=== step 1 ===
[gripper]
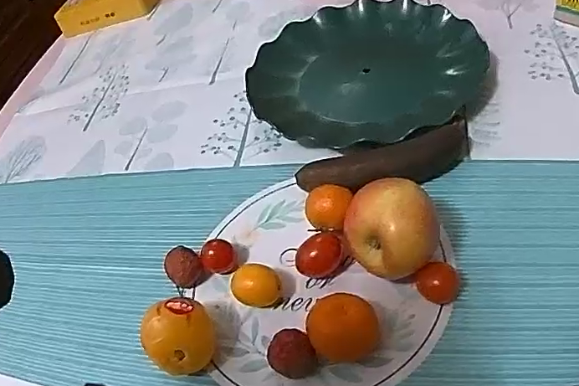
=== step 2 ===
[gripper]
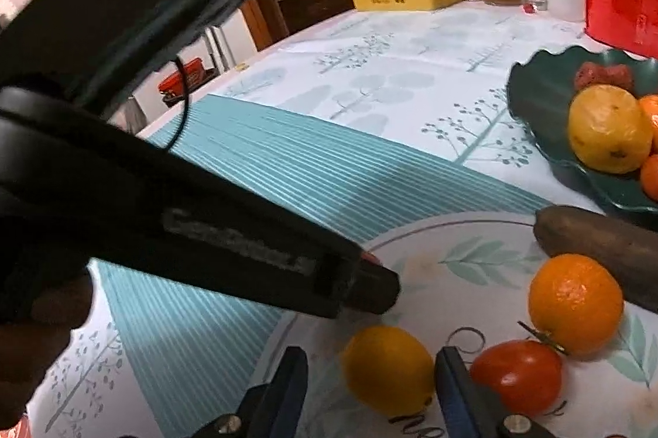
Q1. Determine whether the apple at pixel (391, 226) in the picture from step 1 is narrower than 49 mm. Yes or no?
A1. No

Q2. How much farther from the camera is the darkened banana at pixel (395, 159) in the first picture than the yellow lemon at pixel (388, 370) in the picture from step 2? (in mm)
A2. 276 mm

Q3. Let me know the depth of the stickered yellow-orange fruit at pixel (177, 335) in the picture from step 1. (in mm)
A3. Approximately 318 mm

